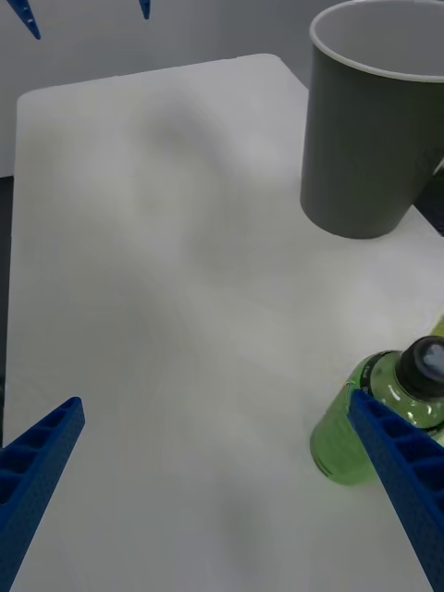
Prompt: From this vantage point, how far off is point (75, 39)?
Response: 141.4 centimeters.

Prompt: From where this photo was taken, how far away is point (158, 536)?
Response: 31.4 centimeters.

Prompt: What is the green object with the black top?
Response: It is a bottle with a black cap.

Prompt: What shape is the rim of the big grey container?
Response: The rim is round.

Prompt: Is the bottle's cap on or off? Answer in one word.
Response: On

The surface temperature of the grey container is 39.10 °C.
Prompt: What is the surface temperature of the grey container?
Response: 39.10 °C

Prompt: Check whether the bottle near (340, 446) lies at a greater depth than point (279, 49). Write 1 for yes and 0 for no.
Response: 0

